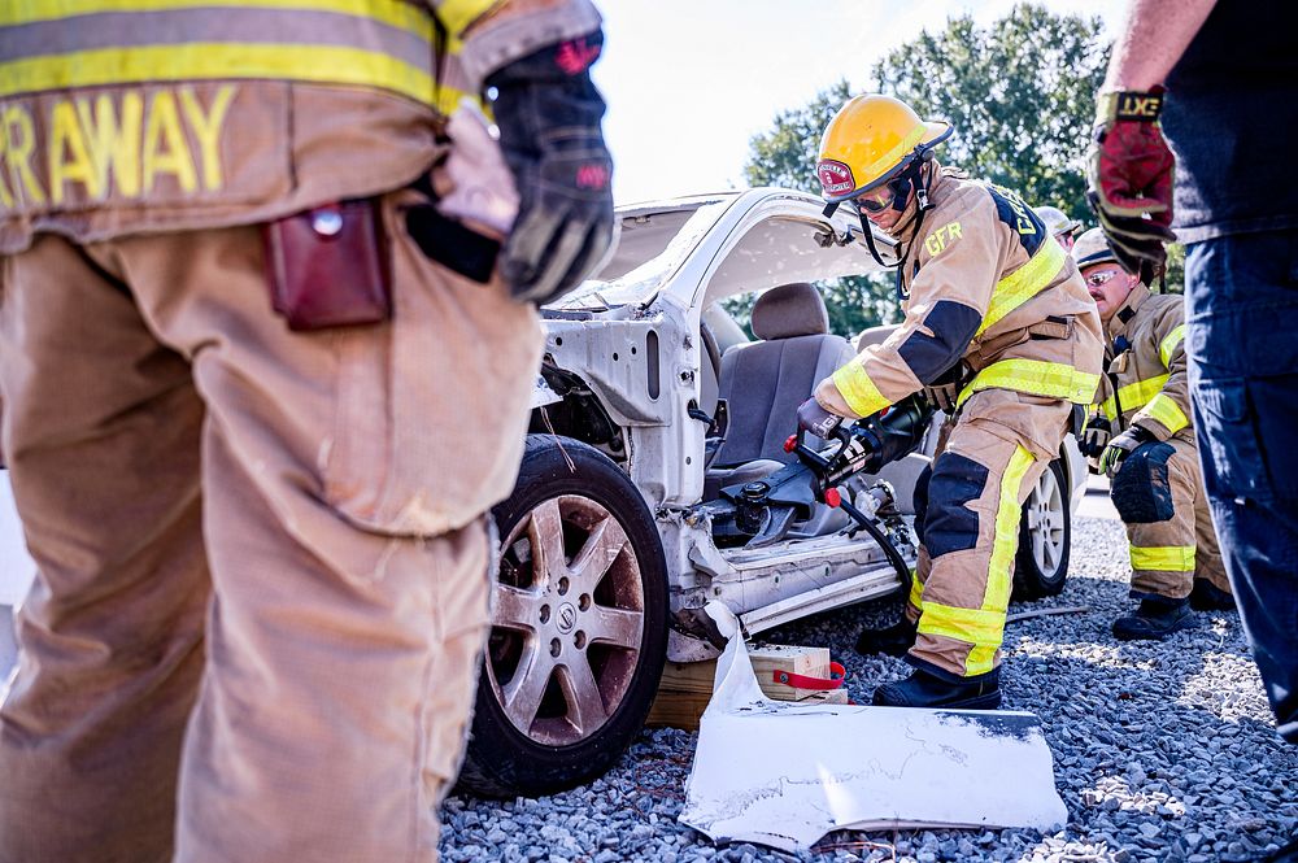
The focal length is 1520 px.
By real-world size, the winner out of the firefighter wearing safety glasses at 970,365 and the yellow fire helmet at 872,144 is the firefighter wearing safety glasses.
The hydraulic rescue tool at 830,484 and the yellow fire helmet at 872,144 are 0.85 meters apart.
